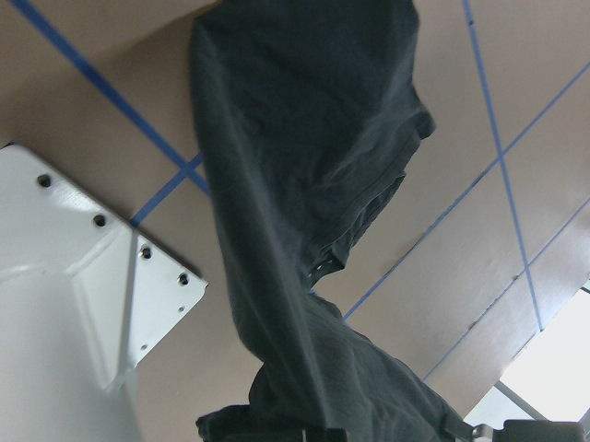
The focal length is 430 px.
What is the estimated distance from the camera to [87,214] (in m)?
0.401

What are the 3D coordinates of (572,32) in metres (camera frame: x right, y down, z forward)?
(0.453, -0.313, 0.697)

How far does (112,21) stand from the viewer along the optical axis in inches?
13.84

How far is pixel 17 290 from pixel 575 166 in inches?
40.20

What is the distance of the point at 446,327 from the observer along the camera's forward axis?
932mm

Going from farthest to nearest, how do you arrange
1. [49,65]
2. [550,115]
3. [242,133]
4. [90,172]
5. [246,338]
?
1. [550,115]
2. [242,133]
3. [90,172]
4. [49,65]
5. [246,338]

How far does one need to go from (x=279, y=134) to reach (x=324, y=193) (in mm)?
108

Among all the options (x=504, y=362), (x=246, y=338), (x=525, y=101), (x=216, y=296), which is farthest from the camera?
(x=504, y=362)

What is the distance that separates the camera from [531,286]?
3.577ft

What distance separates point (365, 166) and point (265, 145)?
6.31 inches

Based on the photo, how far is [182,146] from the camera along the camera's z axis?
0.431 meters

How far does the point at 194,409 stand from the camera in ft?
2.019

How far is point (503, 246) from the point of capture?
0.908 m

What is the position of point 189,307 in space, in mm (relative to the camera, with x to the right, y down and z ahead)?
(-128, 101, 519)

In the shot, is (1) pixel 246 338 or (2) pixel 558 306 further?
(2) pixel 558 306

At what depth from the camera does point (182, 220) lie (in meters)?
0.468

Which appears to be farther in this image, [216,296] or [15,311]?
[216,296]

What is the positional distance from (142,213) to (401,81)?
342 mm

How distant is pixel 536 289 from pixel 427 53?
2.715 feet

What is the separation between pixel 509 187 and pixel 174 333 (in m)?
0.653

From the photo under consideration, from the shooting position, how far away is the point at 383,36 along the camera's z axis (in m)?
0.489

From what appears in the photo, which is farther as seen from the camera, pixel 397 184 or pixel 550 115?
pixel 550 115

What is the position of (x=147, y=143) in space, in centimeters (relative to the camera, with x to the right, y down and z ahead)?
(-14.1, -7.7, 41.0)
